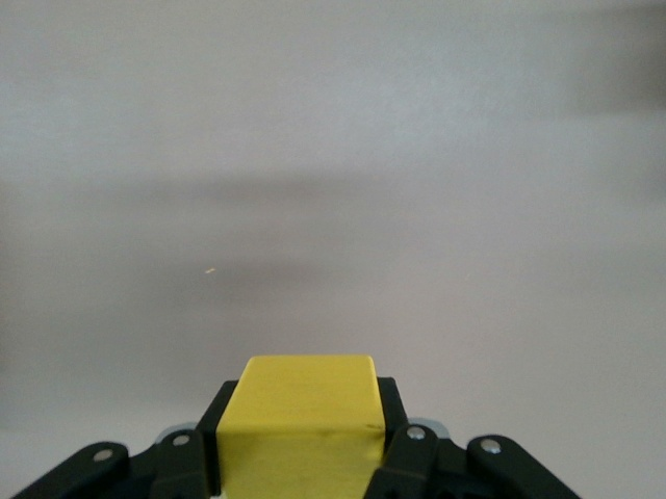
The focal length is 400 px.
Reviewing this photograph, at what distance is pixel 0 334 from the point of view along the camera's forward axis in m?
0.52

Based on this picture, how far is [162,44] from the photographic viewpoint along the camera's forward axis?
1.399 feet

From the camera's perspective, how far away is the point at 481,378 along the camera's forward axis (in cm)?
51.3

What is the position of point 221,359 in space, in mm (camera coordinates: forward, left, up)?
(519, 148, -140)

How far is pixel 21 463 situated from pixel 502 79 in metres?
0.81

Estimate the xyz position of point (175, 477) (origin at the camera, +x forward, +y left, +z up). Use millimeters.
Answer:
(91, 37, -52)

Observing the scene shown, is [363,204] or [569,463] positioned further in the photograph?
[569,463]

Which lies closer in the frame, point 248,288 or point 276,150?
point 276,150

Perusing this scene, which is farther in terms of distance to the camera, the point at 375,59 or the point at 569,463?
the point at 569,463

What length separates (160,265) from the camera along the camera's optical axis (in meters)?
0.49

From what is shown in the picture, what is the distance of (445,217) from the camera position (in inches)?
18.22

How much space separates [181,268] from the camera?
0.49m

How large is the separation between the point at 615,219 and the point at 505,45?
0.23 metres

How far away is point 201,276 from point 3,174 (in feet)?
0.84

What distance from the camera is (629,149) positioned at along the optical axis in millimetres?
436

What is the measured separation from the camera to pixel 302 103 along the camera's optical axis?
0.44 m

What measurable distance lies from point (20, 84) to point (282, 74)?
11.52 inches

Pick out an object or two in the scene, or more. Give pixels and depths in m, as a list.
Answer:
- yellow block [304, 414]: 0.126 m
